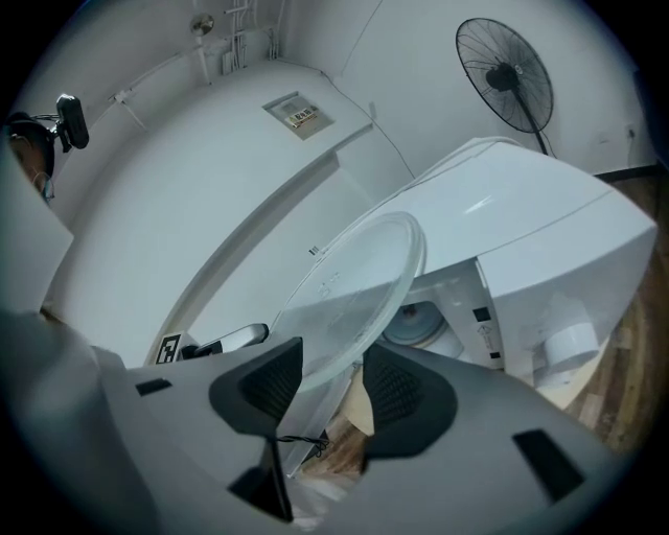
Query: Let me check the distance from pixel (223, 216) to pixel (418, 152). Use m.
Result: I'd say 1.821m.
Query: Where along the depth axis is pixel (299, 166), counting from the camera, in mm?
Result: It's roughly 1100mm from the lens.
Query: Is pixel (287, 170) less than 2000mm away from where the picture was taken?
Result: Yes
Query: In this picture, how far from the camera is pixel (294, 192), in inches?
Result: 48.2in or so.
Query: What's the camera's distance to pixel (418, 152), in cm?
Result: I'd say 128.5cm.
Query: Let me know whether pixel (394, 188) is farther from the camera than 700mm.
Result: Yes
